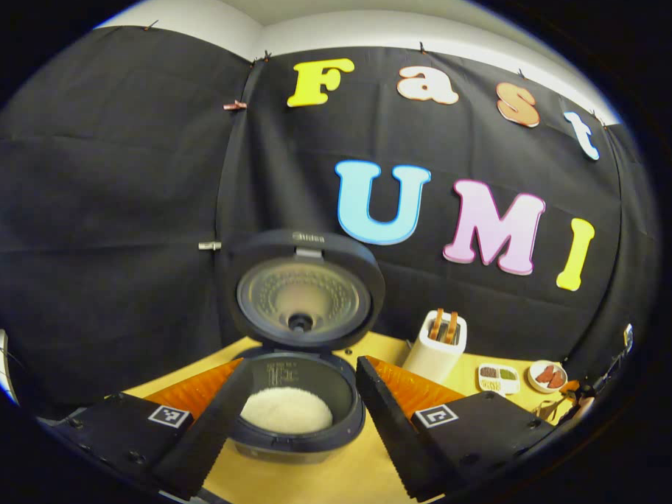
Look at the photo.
farther target (pixel x=357, y=157, the cooker at pixel x=298, y=418): pixel x=357, y=157
pixel x=452, y=276 observed depth (cm): 71.3
viewer distance to pixel x=393, y=84 (cm): 70.9
the cooker at pixel x=298, y=418 to pixel x=465, y=205 straight line (cm): 79.6
est. distance pixel x=452, y=276 to pixel x=357, y=157 (cm): 57.3
pixel x=465, y=205 camera range (cm): 68.6
more distant of pixel x=215, y=267 / pixel x=267, y=389: pixel x=215, y=267
distance from pixel x=267, y=389 to pixel x=393, y=84 (cm): 119.5
